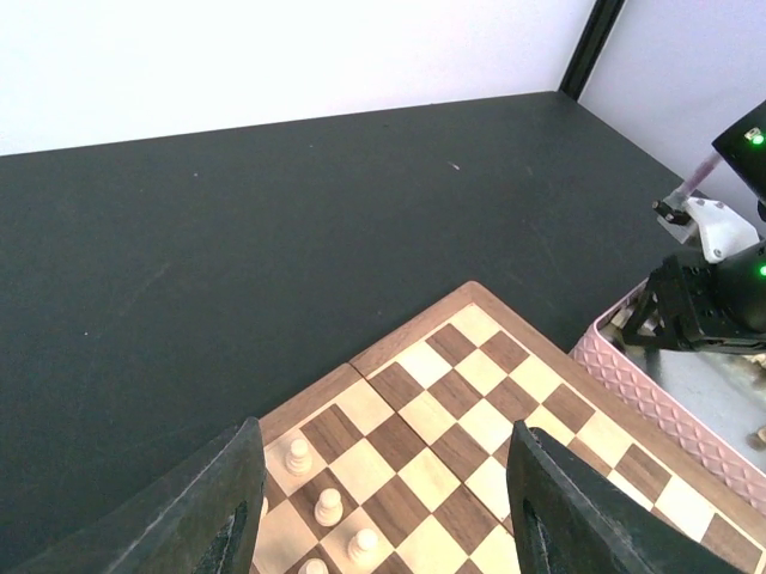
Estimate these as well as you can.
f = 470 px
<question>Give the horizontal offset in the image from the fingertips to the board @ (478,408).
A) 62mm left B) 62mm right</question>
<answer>B</answer>
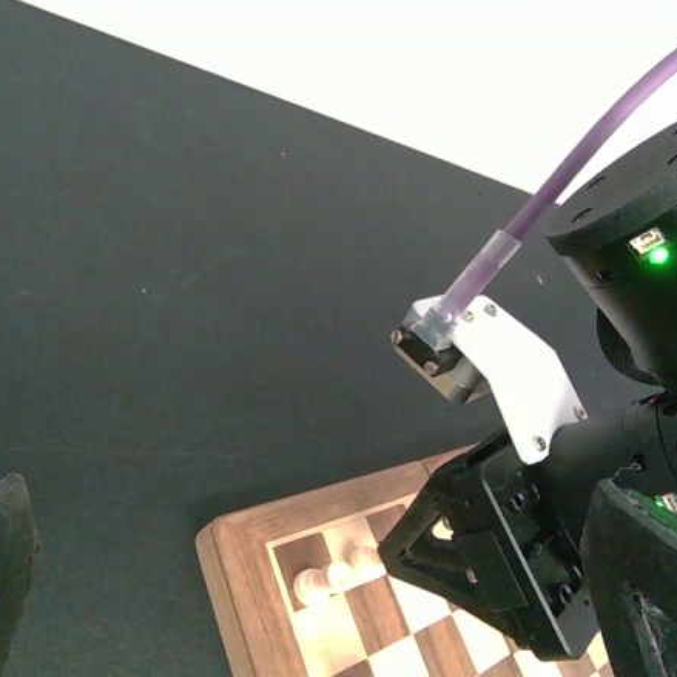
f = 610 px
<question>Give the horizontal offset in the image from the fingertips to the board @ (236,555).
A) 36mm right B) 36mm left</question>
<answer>B</answer>
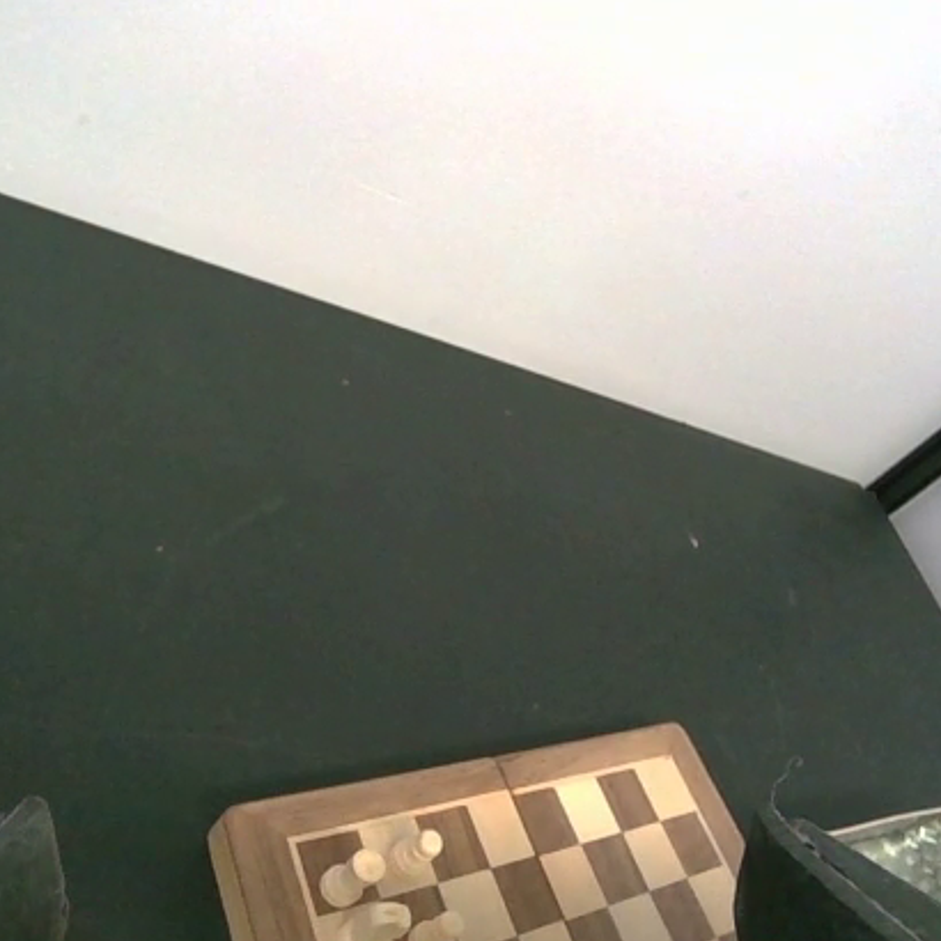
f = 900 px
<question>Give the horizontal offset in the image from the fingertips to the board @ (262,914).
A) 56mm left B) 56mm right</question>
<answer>A</answer>
